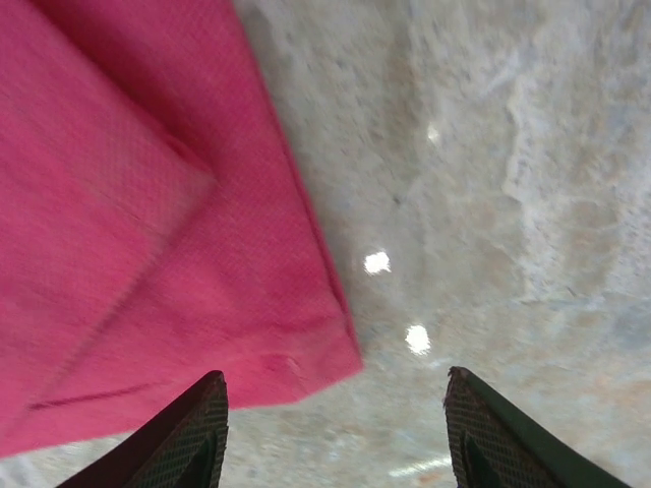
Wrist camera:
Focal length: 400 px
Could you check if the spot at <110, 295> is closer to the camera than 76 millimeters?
no

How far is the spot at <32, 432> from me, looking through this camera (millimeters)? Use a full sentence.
The camera sees the spot at <32, 432> at a depth of 128 millimeters.

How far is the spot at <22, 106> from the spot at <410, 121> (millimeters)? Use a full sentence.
A straight line from the spot at <22, 106> to the spot at <410, 121> would be 75 millimeters long.

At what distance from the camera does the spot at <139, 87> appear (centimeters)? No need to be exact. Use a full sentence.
Along the camera's viewing axis, the spot at <139, 87> is 7 centimeters out.

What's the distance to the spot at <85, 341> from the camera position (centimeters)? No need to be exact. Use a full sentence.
Seen from the camera, the spot at <85, 341> lies at a depth of 10 centimeters.

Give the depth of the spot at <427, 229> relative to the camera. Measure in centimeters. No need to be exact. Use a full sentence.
The range from the camera to the spot at <427, 229> is 10 centimeters.

